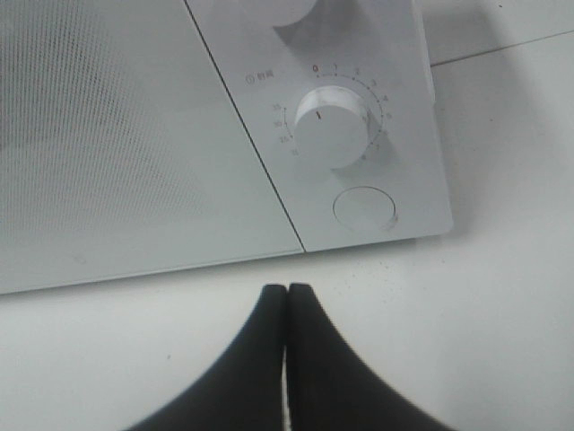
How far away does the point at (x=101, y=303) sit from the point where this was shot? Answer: 0.377 m
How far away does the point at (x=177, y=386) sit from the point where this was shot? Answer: 0.281 m
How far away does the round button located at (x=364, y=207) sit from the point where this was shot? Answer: 0.256 m
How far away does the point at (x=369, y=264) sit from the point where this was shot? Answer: 0.290 m
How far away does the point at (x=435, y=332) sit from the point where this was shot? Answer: 0.239 m
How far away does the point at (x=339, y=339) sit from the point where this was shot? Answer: 0.087 m
